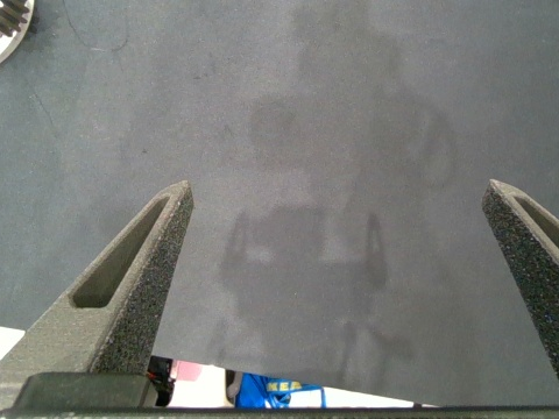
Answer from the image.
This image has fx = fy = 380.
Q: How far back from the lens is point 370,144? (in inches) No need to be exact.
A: 12 in
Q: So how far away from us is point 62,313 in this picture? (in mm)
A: 77 mm
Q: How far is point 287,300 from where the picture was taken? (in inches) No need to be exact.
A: 12 in
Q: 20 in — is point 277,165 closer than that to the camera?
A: Yes
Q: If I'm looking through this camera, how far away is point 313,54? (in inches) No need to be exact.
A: 12 in
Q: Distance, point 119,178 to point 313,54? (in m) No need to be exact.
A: 0.18 m
